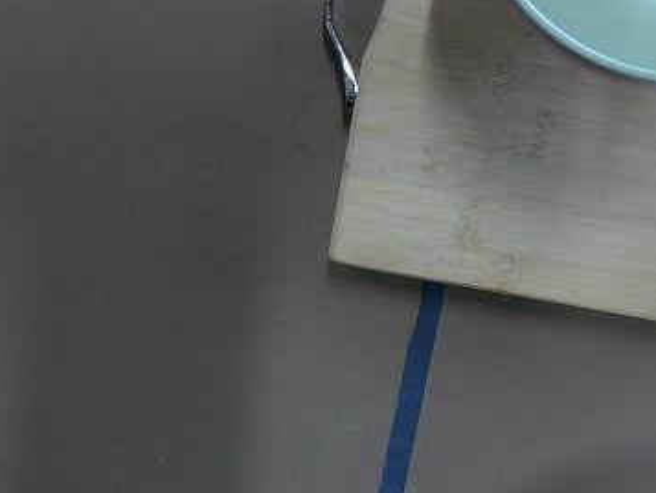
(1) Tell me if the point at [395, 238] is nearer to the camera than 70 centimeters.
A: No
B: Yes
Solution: B
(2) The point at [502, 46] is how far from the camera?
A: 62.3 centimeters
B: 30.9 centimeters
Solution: B
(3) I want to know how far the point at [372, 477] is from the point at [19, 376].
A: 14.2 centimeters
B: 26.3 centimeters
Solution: A
